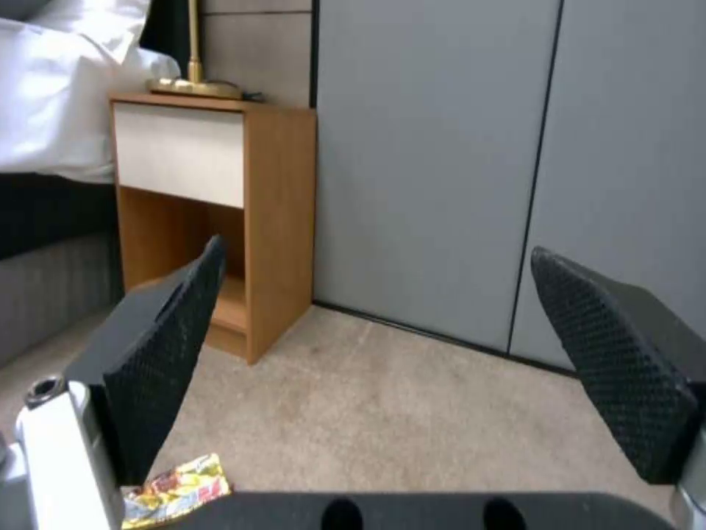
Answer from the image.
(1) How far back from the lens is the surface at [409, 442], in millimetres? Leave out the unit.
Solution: 640
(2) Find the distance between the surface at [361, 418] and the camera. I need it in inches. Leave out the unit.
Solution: 26.8
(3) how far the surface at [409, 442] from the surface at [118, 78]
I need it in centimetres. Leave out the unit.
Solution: 85.6
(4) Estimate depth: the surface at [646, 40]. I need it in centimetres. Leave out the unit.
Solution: 69.2
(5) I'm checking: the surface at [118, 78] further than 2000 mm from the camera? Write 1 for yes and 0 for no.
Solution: 0
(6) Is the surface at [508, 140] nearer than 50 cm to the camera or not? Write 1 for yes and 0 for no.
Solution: 0
